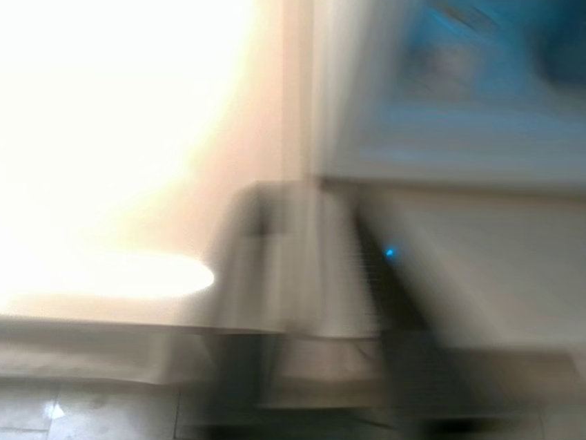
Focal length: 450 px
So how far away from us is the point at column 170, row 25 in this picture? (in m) 0.535
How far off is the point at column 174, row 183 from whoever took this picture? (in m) 0.434
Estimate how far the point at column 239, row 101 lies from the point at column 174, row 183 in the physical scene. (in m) 0.121
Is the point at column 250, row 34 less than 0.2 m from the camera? Nope
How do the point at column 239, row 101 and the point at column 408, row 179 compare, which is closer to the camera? point at column 408, row 179
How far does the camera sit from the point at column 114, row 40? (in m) 0.519
